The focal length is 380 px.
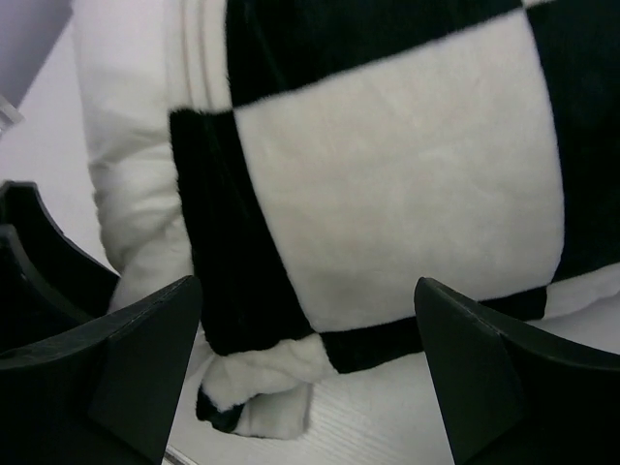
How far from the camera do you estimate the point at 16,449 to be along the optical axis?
6.2cm

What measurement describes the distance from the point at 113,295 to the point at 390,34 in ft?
0.752

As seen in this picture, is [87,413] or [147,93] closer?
[87,413]

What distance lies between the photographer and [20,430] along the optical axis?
0.061m

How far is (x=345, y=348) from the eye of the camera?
255 mm

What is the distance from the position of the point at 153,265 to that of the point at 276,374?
0.112 m

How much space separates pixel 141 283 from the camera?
0.762ft

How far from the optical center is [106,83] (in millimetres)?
222

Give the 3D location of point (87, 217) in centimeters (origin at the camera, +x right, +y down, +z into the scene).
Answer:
(-26.9, -1.7, 46.2)

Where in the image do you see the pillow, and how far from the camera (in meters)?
(126,145), 0.222 meters

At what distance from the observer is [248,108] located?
0.602 feet

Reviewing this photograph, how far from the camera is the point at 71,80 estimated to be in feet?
1.769

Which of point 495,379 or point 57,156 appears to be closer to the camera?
point 495,379

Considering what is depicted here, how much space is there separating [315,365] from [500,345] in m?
0.196

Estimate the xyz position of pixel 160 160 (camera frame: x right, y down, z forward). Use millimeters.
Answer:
(-86, -41, 221)

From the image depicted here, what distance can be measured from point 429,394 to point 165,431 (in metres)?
0.263

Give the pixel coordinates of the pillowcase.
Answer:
(387, 174)

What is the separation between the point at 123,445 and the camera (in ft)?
0.295

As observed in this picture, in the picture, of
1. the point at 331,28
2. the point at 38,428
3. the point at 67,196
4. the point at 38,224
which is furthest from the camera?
the point at 67,196
